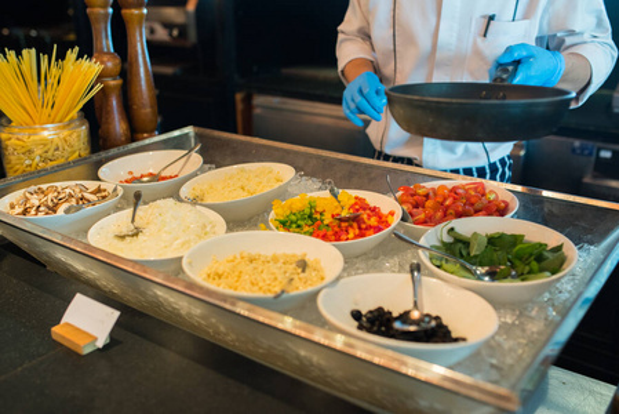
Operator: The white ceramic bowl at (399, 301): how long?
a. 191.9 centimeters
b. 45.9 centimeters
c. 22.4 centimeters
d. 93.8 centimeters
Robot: c
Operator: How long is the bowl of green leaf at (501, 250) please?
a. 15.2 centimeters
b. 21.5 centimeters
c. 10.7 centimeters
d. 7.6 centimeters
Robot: b
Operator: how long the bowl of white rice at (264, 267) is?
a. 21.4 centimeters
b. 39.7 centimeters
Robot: a
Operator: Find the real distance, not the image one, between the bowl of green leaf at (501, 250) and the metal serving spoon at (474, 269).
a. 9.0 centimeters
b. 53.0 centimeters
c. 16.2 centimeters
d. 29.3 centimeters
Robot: a
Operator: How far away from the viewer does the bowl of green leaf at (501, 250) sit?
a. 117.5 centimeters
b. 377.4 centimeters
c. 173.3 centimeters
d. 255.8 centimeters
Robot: a
